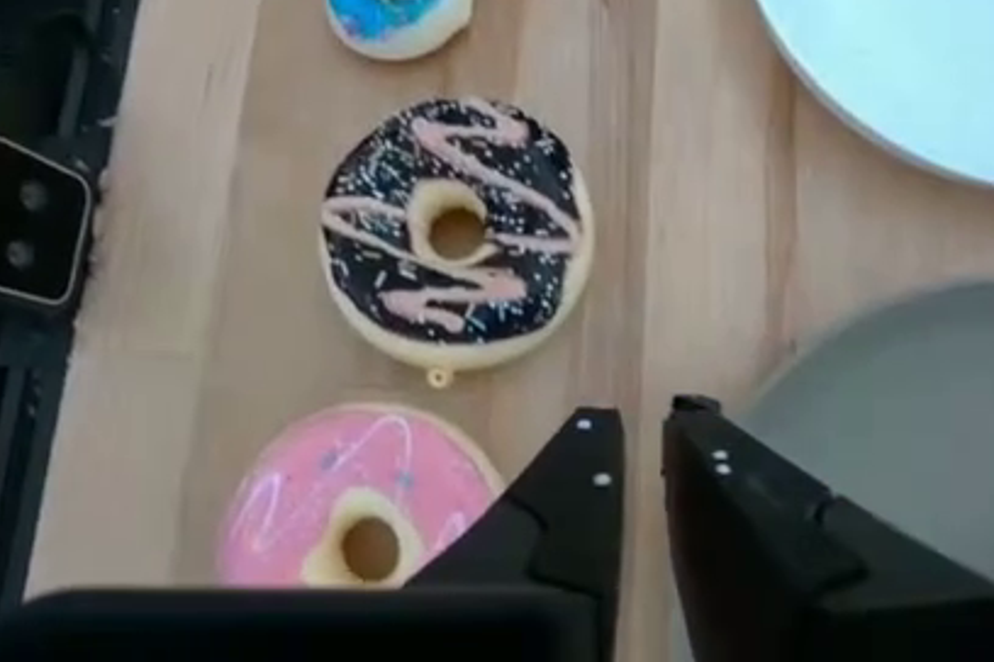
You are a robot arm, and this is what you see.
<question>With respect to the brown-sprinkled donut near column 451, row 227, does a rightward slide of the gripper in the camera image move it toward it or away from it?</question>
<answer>away from it</answer>
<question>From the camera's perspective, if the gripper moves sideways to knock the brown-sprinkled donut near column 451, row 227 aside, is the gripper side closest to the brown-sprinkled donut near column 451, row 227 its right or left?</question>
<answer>left</answer>
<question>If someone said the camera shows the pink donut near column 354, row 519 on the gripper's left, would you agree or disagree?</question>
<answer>agree</answer>
